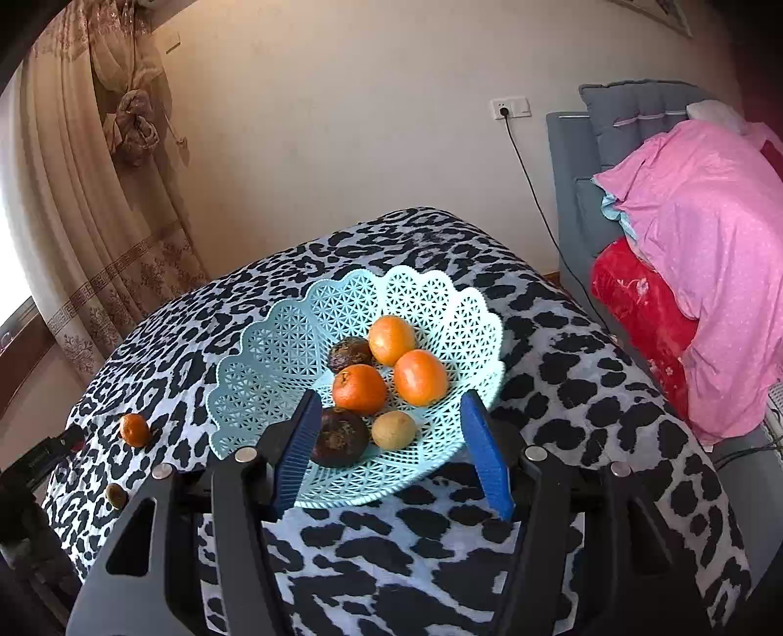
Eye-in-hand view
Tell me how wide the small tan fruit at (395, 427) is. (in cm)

2.8 centimetres wide.

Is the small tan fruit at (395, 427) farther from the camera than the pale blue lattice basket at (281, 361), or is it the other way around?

Farther: the pale blue lattice basket

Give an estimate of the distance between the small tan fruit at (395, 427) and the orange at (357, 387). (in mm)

My estimate is 38 millimetres.

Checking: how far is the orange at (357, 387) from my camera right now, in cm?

It's 19.9 centimetres away.

